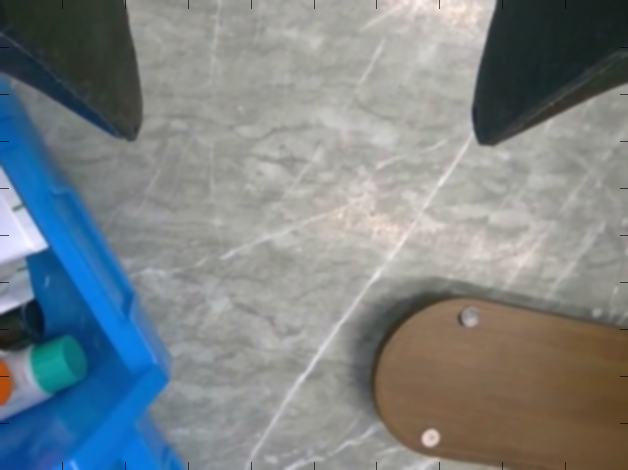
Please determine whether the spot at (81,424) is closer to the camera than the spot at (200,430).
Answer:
Yes
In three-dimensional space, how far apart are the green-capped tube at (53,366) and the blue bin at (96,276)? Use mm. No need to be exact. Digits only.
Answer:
65
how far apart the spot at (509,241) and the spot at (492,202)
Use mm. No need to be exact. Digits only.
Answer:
28
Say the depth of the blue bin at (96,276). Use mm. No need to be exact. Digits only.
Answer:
299
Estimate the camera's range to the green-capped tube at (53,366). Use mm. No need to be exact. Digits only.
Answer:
325
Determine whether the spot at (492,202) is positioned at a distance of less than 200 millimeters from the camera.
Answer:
No
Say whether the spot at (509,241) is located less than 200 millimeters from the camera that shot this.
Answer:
No
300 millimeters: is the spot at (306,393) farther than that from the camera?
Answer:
Yes
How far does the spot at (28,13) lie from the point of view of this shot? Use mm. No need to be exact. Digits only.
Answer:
81
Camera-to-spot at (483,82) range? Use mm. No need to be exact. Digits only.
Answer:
144
